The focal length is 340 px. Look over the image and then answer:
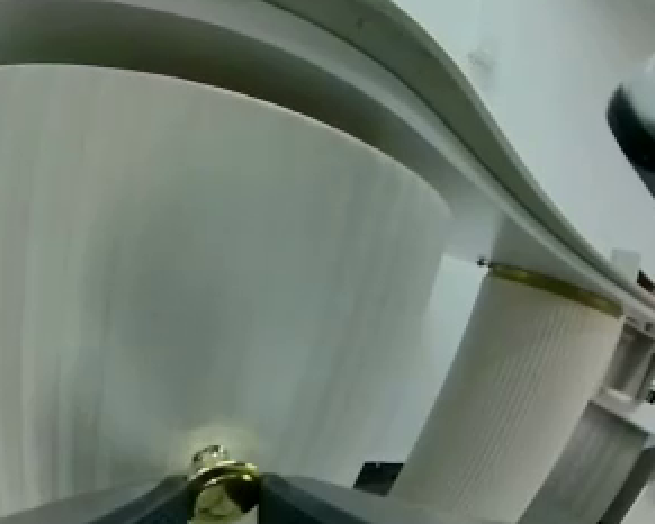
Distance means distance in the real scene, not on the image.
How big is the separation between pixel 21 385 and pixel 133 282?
0.052 meters

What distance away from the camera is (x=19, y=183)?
7.1cm

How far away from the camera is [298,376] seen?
0.112 meters

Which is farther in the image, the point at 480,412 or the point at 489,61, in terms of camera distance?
the point at 489,61

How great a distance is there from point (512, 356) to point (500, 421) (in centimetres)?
11.9

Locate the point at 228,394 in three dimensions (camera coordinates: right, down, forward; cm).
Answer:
(-3.1, 4.3, 10.1)

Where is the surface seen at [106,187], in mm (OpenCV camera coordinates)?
(-61, -24, 83)

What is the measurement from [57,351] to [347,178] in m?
0.109

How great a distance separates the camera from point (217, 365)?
0.099 m

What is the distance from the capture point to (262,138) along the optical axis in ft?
0.335

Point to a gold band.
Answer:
[552, 286]

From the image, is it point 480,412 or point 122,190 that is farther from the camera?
point 480,412

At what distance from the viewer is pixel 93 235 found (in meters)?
0.081

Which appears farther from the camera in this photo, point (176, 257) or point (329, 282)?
point (329, 282)

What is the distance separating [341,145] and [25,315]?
0.114 meters

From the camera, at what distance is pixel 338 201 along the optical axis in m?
0.115

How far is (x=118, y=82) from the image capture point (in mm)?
81

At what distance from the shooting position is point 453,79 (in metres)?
0.148
